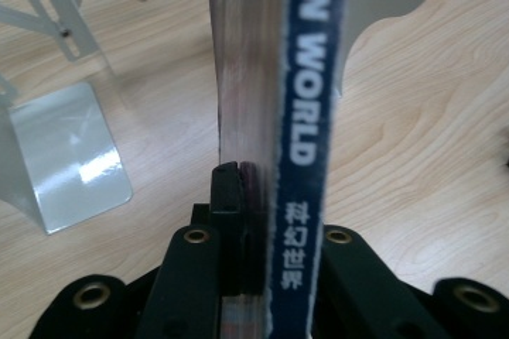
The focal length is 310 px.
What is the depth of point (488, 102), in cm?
33.6
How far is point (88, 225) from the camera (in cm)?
28.2
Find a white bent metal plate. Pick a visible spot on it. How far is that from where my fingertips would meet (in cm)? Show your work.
Where the fingertips would meet: pixel (245, 190), depth ≈ 11.4 cm
White bent metal plate: pixel (78, 177), depth ≈ 29.2 cm
Ahead = object depth − fingertip depth = 29.2 − 11.4 = 17.8 cm
Right of the fingertips ≈ -14.4 cm
Down from the fingertips ≈ -0.1 cm
Straight-line distance = √(ahead² + right² + down²) = √(17.8² + (-14.4)² + (-0.1)²) = 22.9 cm
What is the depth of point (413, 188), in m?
0.306
